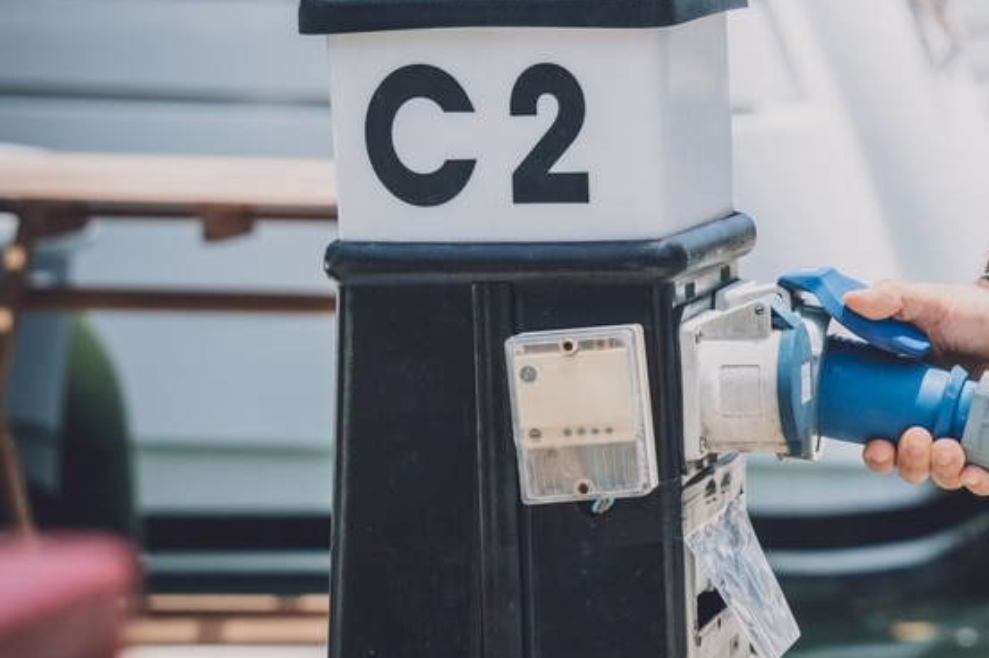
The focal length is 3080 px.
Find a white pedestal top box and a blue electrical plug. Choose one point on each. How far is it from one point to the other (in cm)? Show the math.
White pedestal top box: pixel (528, 101), depth ≈ 175.1 cm
Blue electrical plug: pixel (904, 383), depth ≈ 180.9 cm
Gap across the image ≈ 26.8 cm
Depth gap = 180.9 − 175.1 = 5.8 cm
Straight-line distance = √(gap across the image² + depth gap²) = √(26.8² + 5.8²) = 27.4 cm
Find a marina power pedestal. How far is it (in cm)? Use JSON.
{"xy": [528, 456], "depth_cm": 174.5}
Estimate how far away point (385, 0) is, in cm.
174.3
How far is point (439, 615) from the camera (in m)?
1.782
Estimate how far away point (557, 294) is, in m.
1.754
